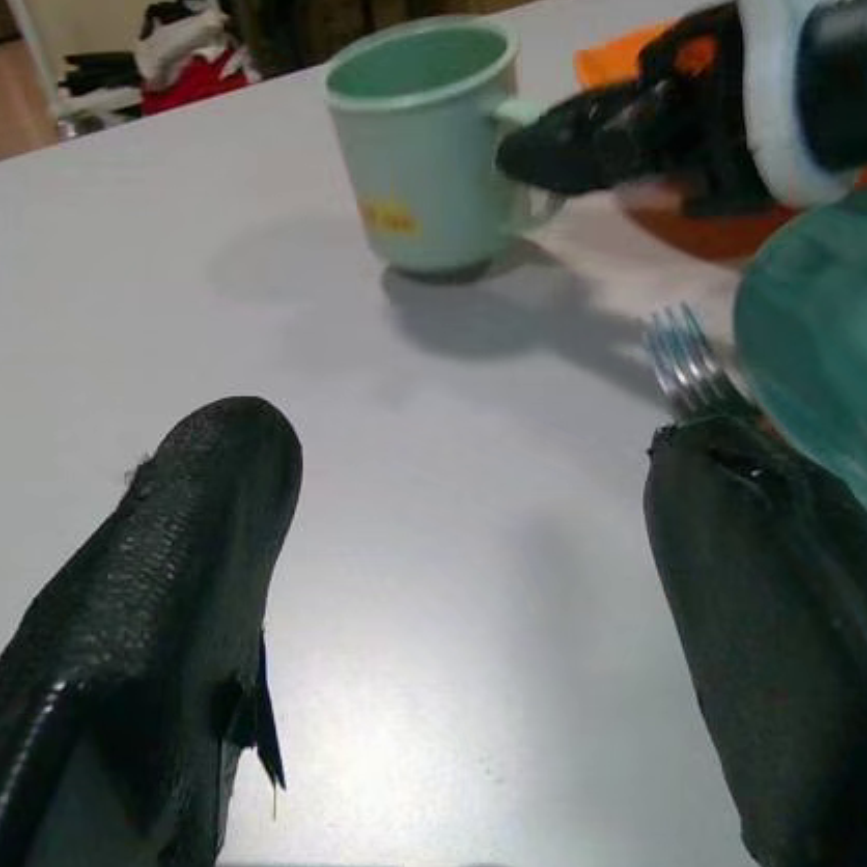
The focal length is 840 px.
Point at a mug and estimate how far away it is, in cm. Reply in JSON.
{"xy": [432, 144], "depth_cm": 33.2}
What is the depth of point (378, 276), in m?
0.395
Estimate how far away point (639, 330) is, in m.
0.330
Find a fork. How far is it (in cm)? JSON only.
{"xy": [687, 355], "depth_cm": 30.6}
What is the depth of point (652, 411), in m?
0.292
